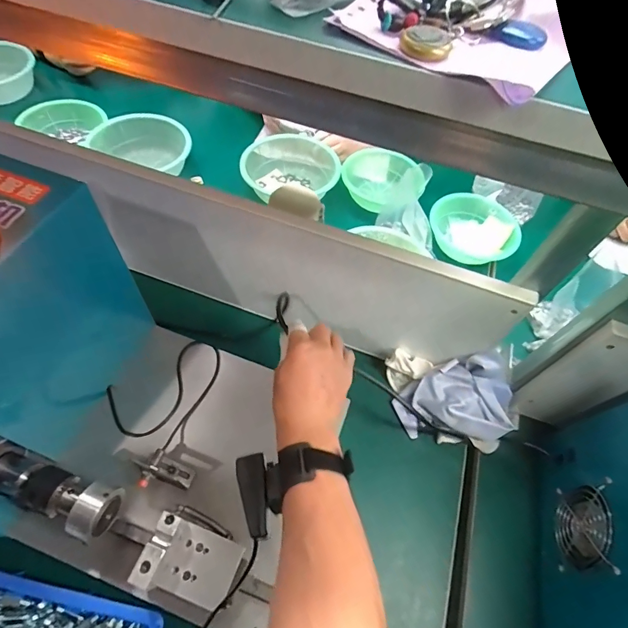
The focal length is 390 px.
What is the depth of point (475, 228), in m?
0.728
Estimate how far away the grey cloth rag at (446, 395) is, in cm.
53.4
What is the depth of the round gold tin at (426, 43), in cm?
20.4
